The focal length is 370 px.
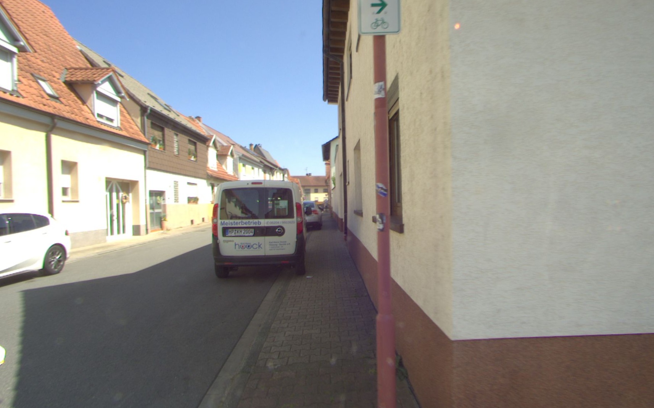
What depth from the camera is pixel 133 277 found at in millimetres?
7528

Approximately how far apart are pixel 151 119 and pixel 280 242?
15048mm

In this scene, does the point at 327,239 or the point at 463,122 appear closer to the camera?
the point at 463,122

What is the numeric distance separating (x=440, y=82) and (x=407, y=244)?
1.29m

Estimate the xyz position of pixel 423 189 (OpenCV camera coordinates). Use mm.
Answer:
(697, -100, 2677)

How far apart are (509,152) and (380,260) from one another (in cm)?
263

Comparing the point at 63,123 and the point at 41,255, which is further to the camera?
the point at 63,123

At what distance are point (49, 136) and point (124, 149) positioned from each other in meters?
4.31

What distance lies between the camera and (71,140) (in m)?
13.0

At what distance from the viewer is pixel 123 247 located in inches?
537

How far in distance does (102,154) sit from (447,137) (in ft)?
51.6

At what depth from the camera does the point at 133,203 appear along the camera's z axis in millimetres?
17618

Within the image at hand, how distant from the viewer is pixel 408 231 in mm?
3045

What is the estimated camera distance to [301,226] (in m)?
7.14

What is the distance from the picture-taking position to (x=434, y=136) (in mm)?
2416

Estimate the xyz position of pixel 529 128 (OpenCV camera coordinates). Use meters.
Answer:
(1.11, -0.40, 2.03)

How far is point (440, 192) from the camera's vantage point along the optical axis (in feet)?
7.52

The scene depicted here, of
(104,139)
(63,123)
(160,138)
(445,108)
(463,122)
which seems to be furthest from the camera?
(160,138)

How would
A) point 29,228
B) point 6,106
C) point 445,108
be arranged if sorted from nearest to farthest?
point 445,108, point 29,228, point 6,106

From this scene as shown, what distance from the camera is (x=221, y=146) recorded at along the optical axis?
35.8 metres

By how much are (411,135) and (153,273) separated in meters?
6.80

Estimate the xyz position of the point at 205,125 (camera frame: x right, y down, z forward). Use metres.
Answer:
(-12.07, -7.54, 37.86)

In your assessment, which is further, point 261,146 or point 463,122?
point 261,146
